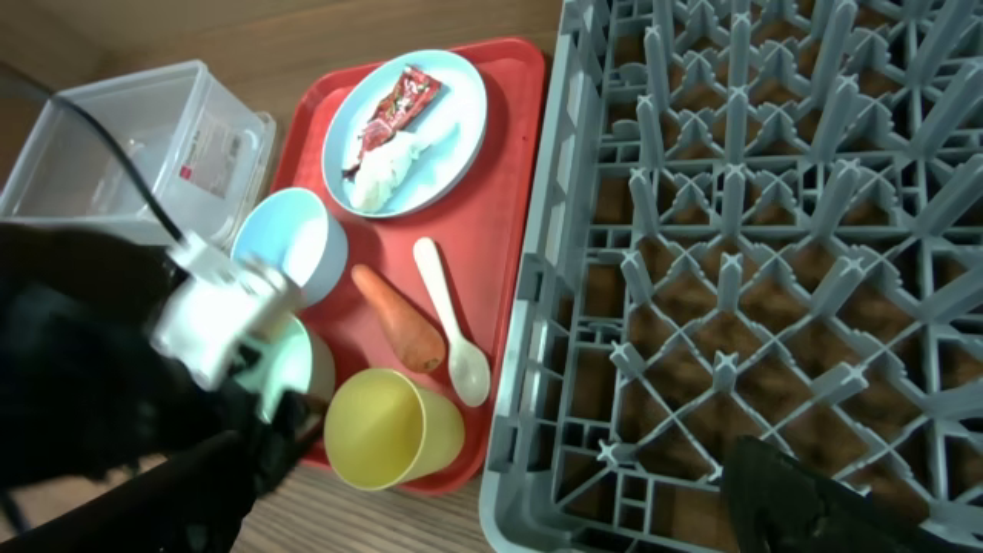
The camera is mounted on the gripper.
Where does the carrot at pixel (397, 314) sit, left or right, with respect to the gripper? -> left
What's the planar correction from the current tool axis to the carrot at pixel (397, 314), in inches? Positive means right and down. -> (-3.0, 5.0)
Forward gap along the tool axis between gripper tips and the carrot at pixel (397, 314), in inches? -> 11.3
